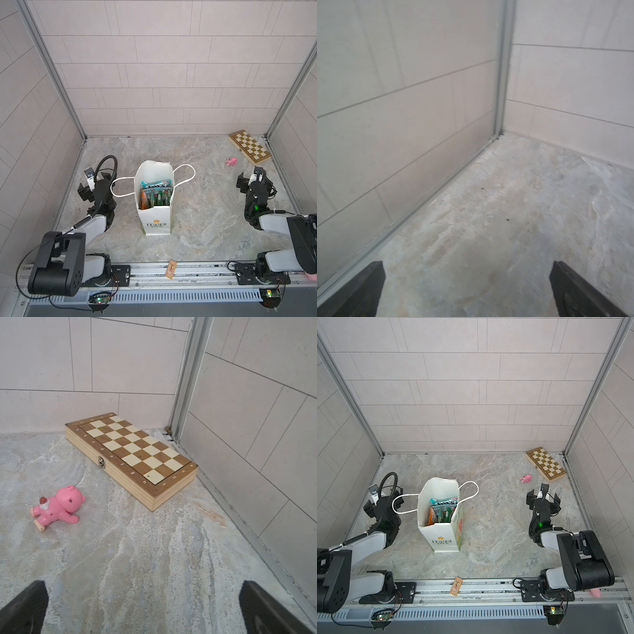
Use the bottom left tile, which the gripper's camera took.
Question: Along the line the hand is pointing, how far ahead of the fingertips does the toy at [56, 510] lie (m)?
Answer: About 0.145 m along the axis.

Question: Please estimate how far the wooden board at [131, 451] lies ahead of the gripper tips along its pointing axis. (in m)
Answer: 0.273 m forward.

Question: does the gripper need to shift right to line up with the wooden board at [131, 451]
(yes/no)
Answer: no

Question: Are you pointing at the toy at [56, 510] closely enough that the miss is under 0.05 m? (yes/no)
Answer: no

